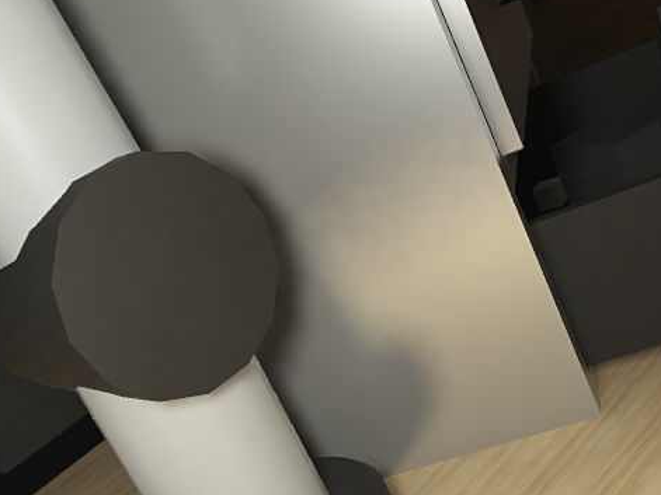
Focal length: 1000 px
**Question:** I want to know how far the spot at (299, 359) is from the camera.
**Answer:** The spot at (299, 359) is at a depth of 56.6 centimeters.

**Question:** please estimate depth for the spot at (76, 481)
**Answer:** From the viewpoint of this photo, the spot at (76, 481) is 79.9 centimeters away.

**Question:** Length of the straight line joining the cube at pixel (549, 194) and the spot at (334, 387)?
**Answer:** The distance from the cube at pixel (549, 194) to the spot at (334, 387) is 33.7 centimeters.

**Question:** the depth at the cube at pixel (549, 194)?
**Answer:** The range from the camera to the cube at pixel (549, 194) is 82.6 centimeters.

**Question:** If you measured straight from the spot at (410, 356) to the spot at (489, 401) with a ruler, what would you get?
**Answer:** From the spot at (410, 356) to the spot at (489, 401) it is 5.1 centimeters.

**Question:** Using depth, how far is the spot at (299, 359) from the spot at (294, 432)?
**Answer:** A string stretched from the spot at (299, 359) to the spot at (294, 432) would measure 6.8 centimeters.

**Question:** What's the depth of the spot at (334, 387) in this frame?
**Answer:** The depth of the spot at (334, 387) is 56.8 centimeters.

